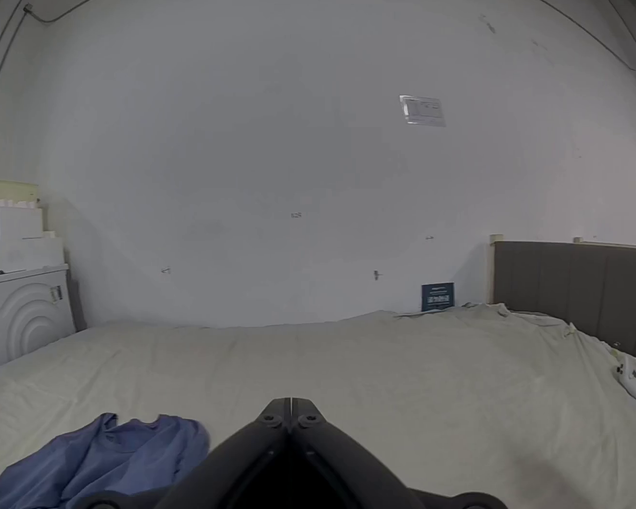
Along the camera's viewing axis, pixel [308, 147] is one hundred eighteen centimetres out.
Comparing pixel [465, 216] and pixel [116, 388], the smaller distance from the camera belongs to pixel [116, 388].
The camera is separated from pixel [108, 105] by one hundred nine centimetres.
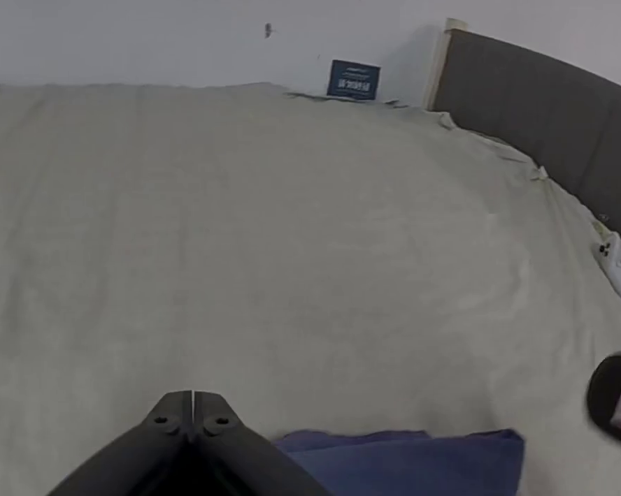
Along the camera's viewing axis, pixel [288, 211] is fifty centimetres out.
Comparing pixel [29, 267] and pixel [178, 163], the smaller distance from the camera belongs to pixel [29, 267].
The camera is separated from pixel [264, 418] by twenty-seven centimetres.
